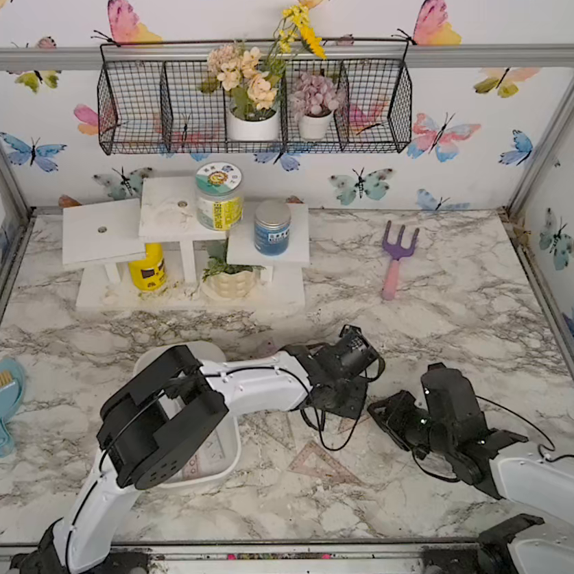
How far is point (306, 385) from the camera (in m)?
0.654
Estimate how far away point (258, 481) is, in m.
0.845
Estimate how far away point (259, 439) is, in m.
0.890
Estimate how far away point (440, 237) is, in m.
1.190
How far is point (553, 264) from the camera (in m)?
1.135
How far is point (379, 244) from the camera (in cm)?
117.3
